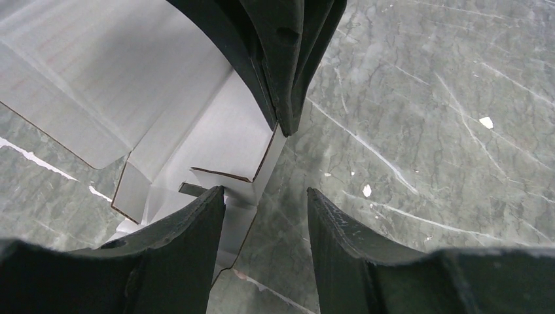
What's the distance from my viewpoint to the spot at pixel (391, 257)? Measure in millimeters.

~62 millimeters

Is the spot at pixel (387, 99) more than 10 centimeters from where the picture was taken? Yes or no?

Yes

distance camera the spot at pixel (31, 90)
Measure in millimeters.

~121 millimeters

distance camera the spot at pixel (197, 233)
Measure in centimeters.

~9.7 centimeters

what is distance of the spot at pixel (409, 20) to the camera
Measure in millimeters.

~257 millimeters

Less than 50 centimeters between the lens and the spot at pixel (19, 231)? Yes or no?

Yes

